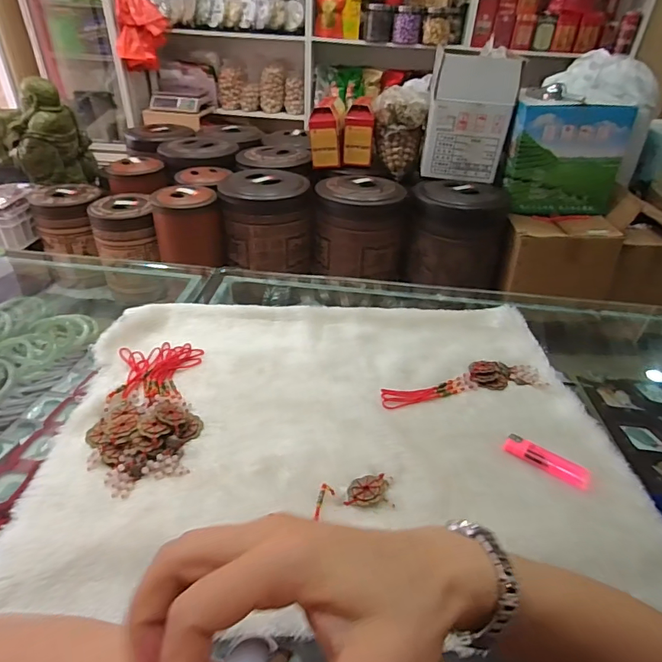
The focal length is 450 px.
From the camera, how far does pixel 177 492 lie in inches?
16.14

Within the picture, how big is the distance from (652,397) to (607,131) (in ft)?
4.266

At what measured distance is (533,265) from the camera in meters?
1.767

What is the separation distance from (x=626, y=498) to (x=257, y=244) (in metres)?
1.633

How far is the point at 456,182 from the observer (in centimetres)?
187.5

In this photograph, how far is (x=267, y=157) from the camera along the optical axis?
211.1 cm

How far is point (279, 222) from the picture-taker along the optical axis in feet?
6.035

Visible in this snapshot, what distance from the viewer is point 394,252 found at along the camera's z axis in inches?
75.23

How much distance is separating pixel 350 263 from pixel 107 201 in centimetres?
108.6

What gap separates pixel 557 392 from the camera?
0.543 m

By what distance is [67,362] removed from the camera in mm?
731

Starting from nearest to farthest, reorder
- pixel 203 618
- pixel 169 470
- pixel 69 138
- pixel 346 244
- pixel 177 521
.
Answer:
pixel 203 618 → pixel 177 521 → pixel 169 470 → pixel 346 244 → pixel 69 138

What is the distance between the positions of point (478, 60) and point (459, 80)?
0.295 feet

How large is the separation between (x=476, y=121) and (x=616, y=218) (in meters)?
0.663

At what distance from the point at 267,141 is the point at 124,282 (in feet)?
3.618

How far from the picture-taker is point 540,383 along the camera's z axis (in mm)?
560

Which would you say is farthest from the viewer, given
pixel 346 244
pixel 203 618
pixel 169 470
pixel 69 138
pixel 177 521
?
pixel 69 138

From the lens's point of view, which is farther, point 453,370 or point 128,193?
point 128,193

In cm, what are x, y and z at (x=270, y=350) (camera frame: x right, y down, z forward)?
(-7.8, 2.5, 58.2)

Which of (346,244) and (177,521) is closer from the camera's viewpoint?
(177,521)

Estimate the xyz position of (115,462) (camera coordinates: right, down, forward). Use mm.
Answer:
(-204, 124, 430)

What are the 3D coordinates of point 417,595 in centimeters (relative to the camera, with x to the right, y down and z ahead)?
(3.5, 10.9, 18.6)

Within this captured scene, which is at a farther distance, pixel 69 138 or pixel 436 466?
pixel 69 138
